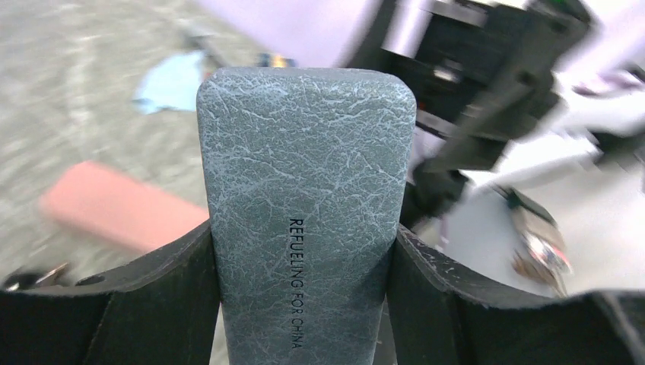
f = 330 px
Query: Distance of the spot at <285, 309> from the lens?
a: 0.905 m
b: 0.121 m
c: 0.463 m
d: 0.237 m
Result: b
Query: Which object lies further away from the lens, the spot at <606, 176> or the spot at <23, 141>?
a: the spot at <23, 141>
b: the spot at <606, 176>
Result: b
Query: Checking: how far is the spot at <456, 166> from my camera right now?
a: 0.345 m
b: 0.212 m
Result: b
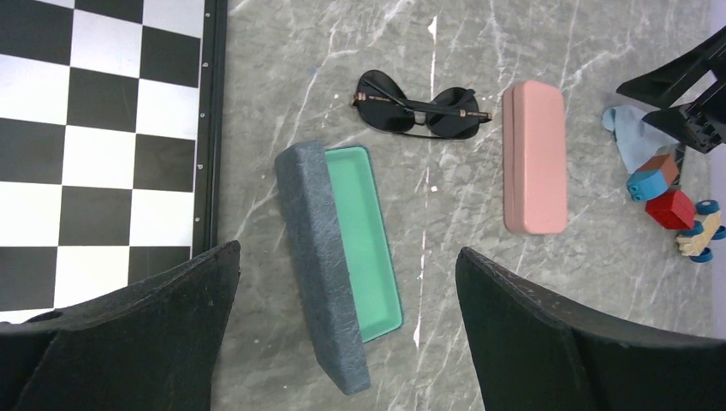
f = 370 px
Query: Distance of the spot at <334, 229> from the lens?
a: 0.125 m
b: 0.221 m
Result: b
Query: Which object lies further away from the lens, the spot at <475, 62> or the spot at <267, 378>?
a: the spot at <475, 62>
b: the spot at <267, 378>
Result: a
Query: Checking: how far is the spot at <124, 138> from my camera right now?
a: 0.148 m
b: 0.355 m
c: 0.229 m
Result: c
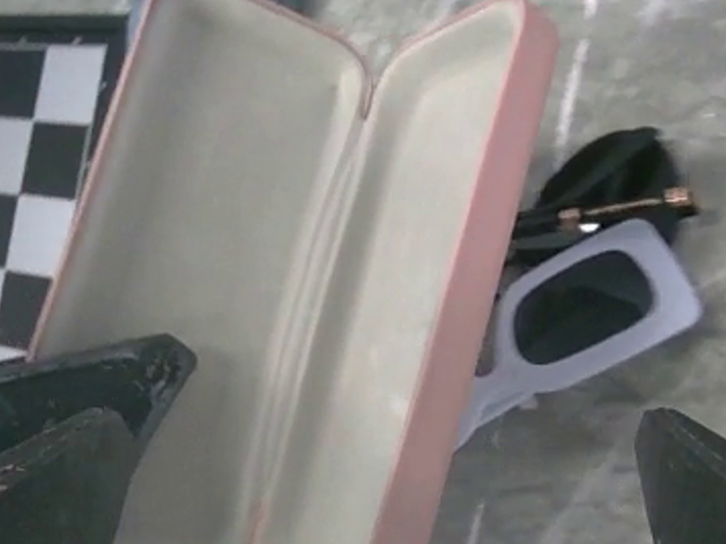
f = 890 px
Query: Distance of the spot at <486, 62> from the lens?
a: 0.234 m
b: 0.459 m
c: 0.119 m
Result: a
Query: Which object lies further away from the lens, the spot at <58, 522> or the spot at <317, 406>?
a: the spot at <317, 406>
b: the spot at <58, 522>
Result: a
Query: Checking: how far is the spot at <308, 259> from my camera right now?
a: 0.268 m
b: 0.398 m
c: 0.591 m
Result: a
